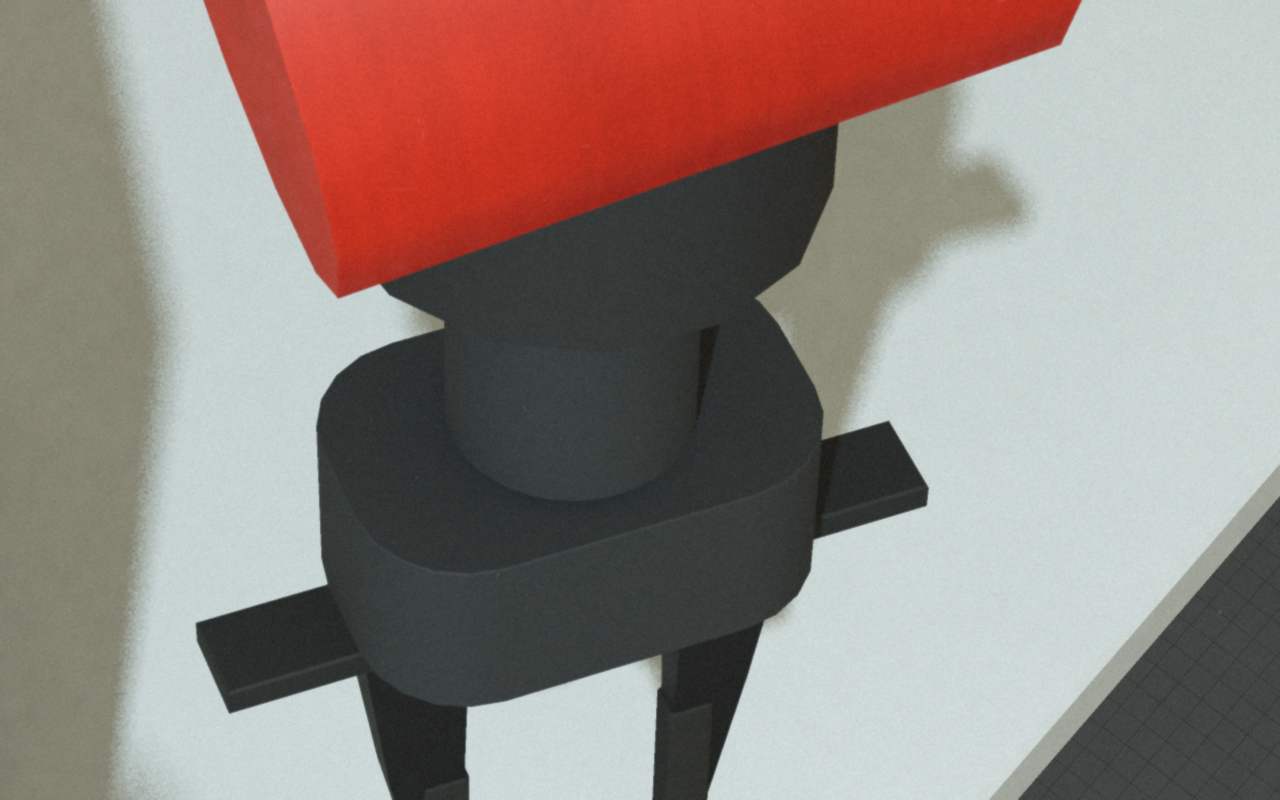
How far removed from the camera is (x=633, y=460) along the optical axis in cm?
77.0

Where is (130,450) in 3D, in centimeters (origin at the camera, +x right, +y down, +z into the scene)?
(-11.6, 1.1, 106.1)

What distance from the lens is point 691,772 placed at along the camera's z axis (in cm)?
87.1

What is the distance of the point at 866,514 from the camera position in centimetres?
82.7

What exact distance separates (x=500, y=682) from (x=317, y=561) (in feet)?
0.87

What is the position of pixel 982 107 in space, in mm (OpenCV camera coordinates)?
(80, -69, 1094)

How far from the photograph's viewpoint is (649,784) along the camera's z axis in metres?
1.02

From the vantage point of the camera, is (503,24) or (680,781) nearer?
(503,24)

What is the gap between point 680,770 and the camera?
869 mm

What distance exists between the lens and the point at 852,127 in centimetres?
109.2

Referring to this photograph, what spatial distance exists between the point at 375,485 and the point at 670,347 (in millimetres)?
59

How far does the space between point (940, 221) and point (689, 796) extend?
24.3 centimetres

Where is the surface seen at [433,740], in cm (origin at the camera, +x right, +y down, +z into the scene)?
(-3.7, 6.1, 83.3)

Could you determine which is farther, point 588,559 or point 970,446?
point 970,446

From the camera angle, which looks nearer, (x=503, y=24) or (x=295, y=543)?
(x=503, y=24)

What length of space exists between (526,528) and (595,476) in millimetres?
15

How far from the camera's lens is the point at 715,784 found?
102.4 centimetres

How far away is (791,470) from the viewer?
0.78m

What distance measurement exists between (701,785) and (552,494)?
12.1 cm

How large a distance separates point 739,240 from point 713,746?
18.1cm

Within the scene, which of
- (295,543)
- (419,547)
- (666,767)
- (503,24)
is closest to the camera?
(503,24)

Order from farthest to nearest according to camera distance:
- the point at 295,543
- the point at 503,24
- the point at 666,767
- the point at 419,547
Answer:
the point at 295,543, the point at 666,767, the point at 419,547, the point at 503,24

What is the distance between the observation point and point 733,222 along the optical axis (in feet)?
2.32
